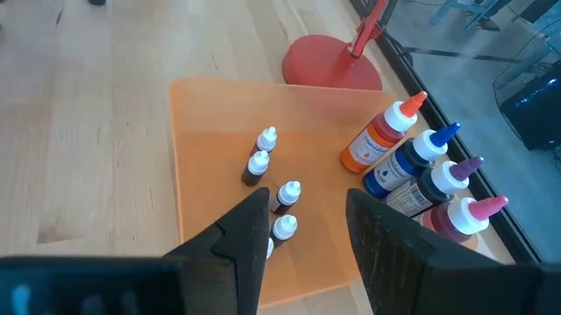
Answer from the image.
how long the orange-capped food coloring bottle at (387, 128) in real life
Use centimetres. 11.6 centimetres.
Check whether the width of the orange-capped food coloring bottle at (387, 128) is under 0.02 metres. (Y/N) N.
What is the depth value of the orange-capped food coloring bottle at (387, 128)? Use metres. 0.290 metres.
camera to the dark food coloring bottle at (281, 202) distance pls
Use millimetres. 255 millimetres.
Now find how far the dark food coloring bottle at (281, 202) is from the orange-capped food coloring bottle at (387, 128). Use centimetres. 13.3 centimetres.
